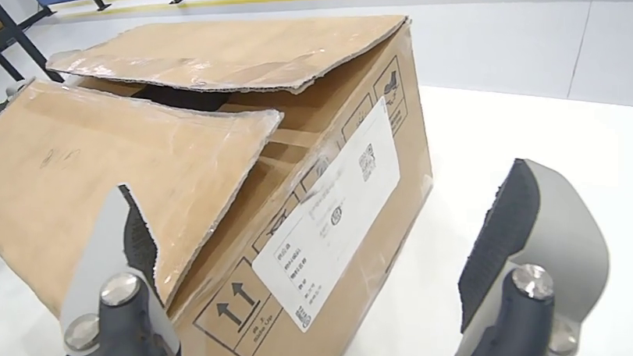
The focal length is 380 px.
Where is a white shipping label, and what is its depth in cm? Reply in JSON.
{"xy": [310, 251], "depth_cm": 19.9}
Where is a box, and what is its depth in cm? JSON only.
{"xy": [314, 131], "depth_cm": 19.1}
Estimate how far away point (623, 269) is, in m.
0.254
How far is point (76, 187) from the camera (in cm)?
20.2
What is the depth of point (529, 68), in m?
1.327
